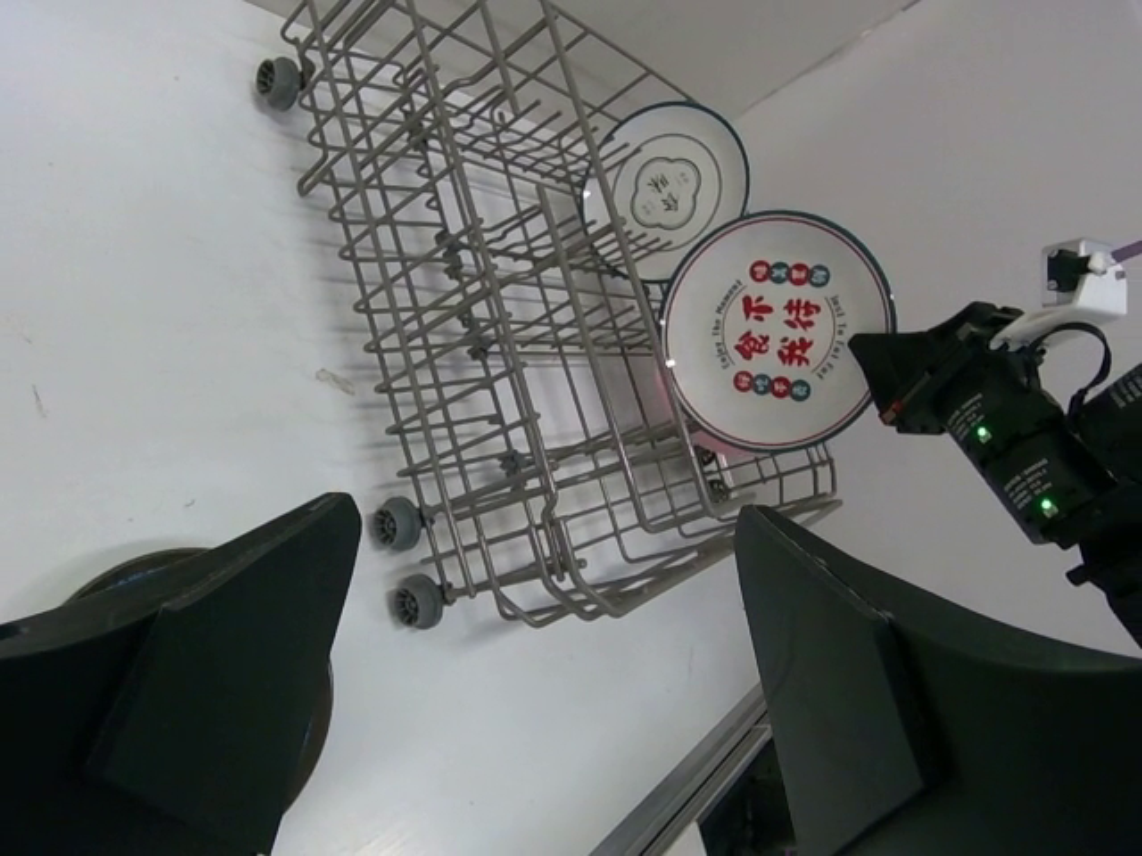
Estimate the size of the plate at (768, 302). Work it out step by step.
Real span: about 19.9 cm
Edge pixels: (735, 446), (813, 216)
Span in the image = sqrt((813 - 735)^2 + (446 - 216)^2) = 243 px
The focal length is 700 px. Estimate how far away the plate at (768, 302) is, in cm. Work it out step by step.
Depth = focal length * real span / span in the image = 700 * 19.9 / 243 = 57.3 cm
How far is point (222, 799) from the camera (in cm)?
9.5
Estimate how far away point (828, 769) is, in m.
0.095
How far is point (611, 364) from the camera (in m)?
0.742
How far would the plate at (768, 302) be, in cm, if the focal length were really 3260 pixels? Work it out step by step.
Depth = focal length * real span / span in the image = 3260 * 19.9 / 243 = 267.0 cm
